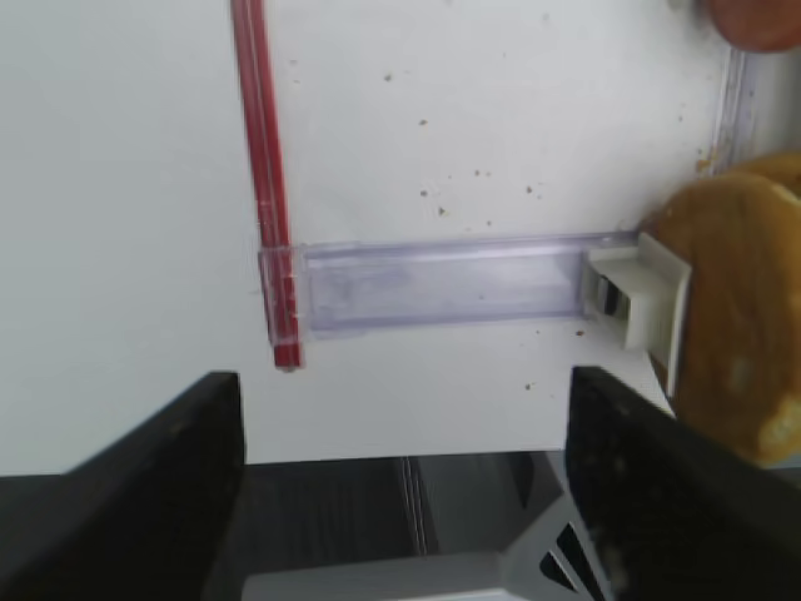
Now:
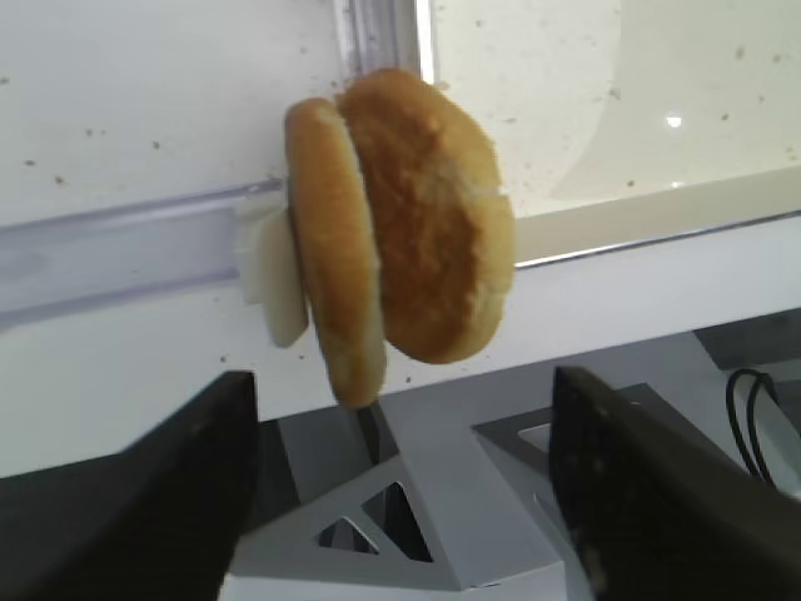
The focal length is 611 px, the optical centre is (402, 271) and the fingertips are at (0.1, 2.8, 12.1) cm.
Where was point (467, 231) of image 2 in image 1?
out of view
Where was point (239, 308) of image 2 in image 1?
[557, 344]
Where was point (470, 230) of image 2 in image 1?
out of view
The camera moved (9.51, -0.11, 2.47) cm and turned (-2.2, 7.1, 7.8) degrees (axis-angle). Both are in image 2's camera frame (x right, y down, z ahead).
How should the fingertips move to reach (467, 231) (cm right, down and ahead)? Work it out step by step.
Same point in image 1: out of view, so can't triangulate
Estimated depth ≈ 15.1 cm
Right of the camera = (x - centre x) × depth / focal length = (467 - 402) × 15.1 / 611 = 1.6 cm
Down from the camera = (y - centre y) × depth / focal length = (231 - 271) × 15.1 / 611 = -1.0 cm
From the fingertips = (right, down, depth) - fingertips = (1.6, -1.0, 15.1) - (0.1, 2.8, 12.1) = (1.5, -3.8, 3.0) cm
Between the fingers? no
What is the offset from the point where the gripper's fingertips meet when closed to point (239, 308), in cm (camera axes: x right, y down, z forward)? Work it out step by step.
Same point in image 1: (557, 344)
Lens distortion: small
Without the rotation = (557, 344) rotated by (2.2, -7.1, -7.8) degrees = (485, 303)
Parallax in x = 485 - 239 = 246 px
Pixels from centre = 485 - 402 = 83 px
Depth = (focal length × move right - pixels from centre × move ahead) / parallax = (611 × 9.51 - 83 × 2.47) / 246 = (5810.61 - 205.01) / 246 = 5605.6 / 246 = 22.8 cm
Right of the camera = (x - centre x) × depth / focal length = (239 - 402) × 22.8 / 611 = -6.1 cm
Down from the camera = (y - centre y) × depth / focal length = (308 - 271) × 22.8 / 611 = 1.4 cm
From the fingertips = (right, down, depth) - fingertips = (-6.1, 1.4, 22.8) - (0.1, 2.8, 12.1) = (-6.2, -1.4, 10.7) cm
Between the fingers? no
